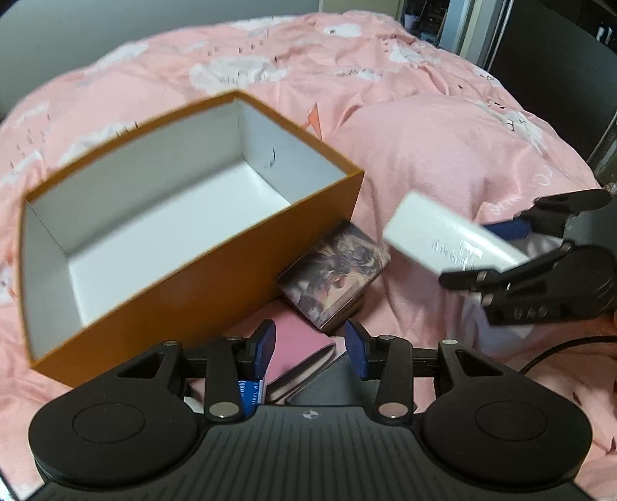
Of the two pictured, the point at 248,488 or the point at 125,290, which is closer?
the point at 248,488

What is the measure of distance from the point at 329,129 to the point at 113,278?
343mm

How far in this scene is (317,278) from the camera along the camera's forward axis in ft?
0.75

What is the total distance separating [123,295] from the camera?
0.26 meters

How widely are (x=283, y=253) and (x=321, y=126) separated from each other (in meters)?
0.25

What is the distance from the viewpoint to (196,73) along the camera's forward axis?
43.8 cm

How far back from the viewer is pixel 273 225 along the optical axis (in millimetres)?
187

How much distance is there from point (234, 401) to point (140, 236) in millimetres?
312

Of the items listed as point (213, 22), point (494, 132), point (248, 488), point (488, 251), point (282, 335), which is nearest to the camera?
point (248, 488)

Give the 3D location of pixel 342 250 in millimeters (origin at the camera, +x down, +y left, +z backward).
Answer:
(-5, -27, -240)

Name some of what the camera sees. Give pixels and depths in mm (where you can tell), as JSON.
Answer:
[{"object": "printed card box", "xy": [335, 269], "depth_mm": 232}, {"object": "pink duvet", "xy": [443, 146], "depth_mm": 269}, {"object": "pink booklet", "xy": [297, 347]}, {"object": "open orange box", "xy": [201, 269], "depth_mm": 167}, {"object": "dark cable", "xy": [558, 347]}]

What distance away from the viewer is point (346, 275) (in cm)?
22.9

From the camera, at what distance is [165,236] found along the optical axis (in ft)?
1.02

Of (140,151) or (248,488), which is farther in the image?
(140,151)

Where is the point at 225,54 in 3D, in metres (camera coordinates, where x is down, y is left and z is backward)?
(-0.432, 0.181, -0.486)

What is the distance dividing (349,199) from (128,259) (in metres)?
0.26

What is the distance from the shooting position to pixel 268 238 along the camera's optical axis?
0.632 ft

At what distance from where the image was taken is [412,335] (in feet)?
0.85
